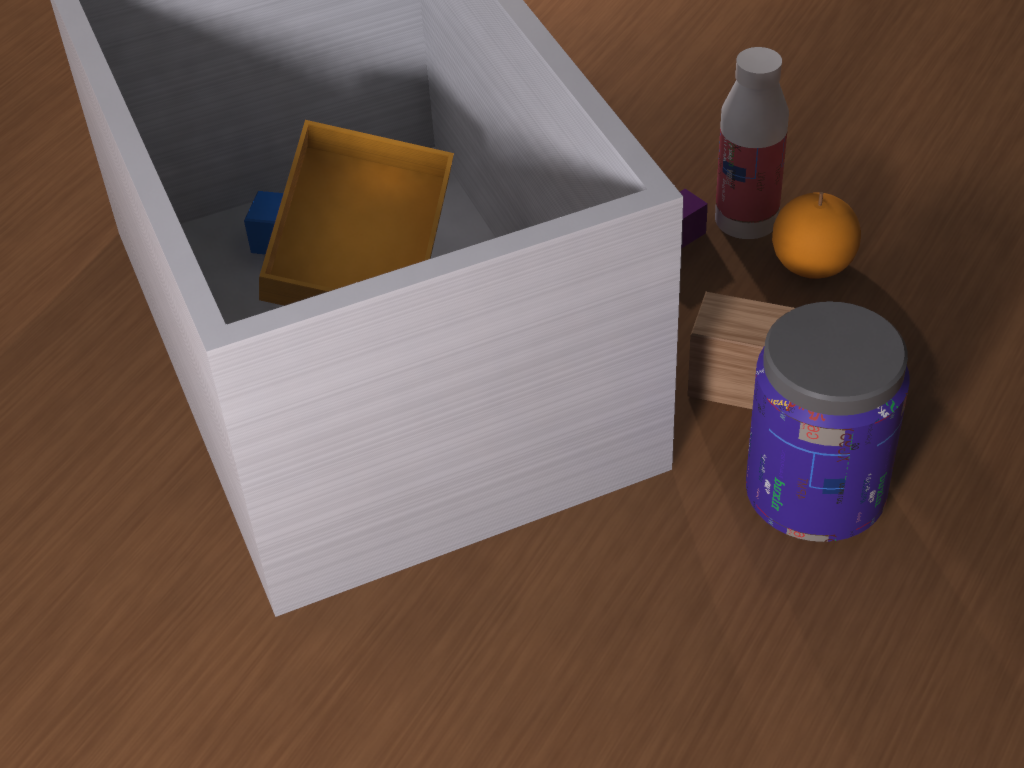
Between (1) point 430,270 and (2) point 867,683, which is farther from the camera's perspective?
(2) point 867,683

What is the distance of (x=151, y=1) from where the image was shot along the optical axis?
41.36 inches

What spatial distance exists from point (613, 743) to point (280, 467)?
234 millimetres

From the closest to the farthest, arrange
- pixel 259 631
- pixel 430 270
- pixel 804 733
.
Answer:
1. pixel 430 270
2. pixel 804 733
3. pixel 259 631

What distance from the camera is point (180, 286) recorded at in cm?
80.9

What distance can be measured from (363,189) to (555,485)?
0.773 feet

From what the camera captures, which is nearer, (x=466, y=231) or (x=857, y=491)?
(x=857, y=491)

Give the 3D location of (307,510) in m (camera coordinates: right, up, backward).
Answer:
(-0.113, -0.070, -0.884)

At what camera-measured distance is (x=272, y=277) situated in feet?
3.17

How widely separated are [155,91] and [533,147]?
279mm

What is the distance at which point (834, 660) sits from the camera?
897 millimetres

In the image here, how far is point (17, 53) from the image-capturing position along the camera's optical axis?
134.8cm

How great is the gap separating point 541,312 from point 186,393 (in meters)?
0.30

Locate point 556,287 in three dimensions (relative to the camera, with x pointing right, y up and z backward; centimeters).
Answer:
(2.4, 5.1, -84.6)

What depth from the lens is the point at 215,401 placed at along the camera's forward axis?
826 mm

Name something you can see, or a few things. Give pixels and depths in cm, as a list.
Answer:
- tray (352,212): 102.6 cm

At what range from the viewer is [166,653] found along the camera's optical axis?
92.1 cm

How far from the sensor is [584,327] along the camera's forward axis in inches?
34.51
